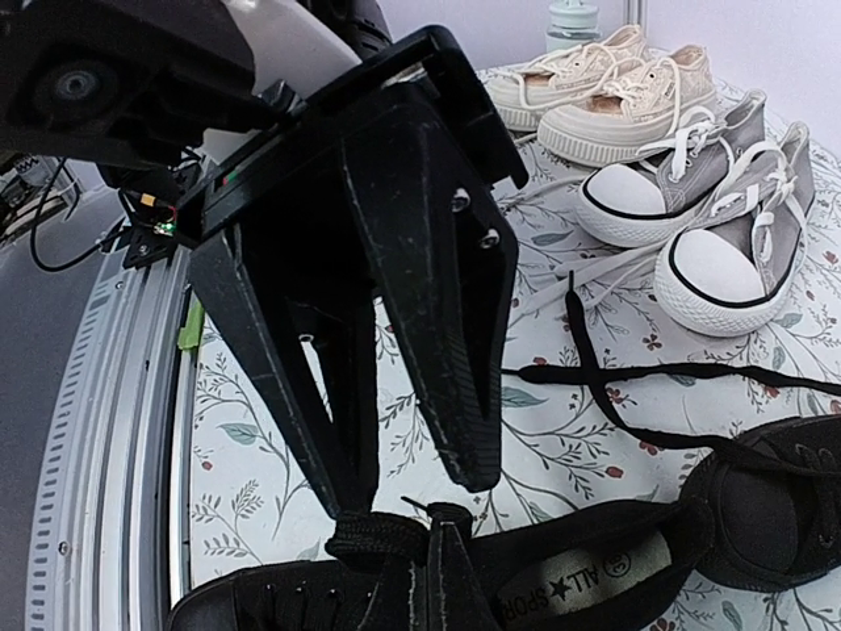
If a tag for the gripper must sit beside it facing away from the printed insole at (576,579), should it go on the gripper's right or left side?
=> Left.
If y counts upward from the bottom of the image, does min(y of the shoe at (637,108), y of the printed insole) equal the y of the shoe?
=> No.
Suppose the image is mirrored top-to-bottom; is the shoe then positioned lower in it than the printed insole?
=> Yes.
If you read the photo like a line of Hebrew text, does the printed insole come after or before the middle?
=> Before.
